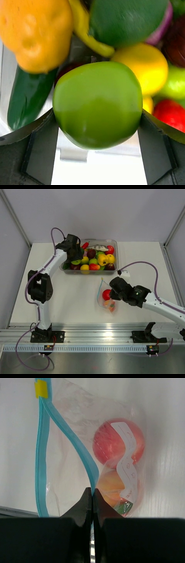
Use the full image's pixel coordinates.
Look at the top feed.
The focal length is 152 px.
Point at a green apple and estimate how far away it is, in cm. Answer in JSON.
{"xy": [97, 95], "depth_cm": 10.6}
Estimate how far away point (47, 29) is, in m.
0.128
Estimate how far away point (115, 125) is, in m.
0.109
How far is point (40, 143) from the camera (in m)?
0.086
